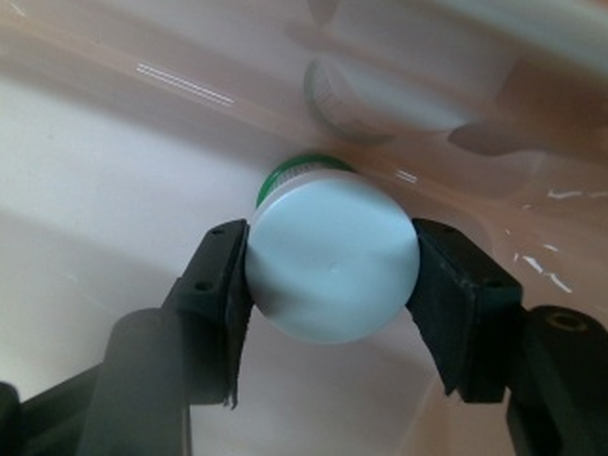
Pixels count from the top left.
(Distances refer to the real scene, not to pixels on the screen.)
Q: Can you estimate how far pixel (14, 71) is from pixel (297, 48)?
A: 9.6 cm
Q: Of pixel (297, 48) and pixel (411, 432), which is a longer way from the camera?
A: Pixel (411, 432)
Q: Work out whether pixel (261, 363) or pixel (504, 304) is the more distant one.
A: Pixel (261, 363)
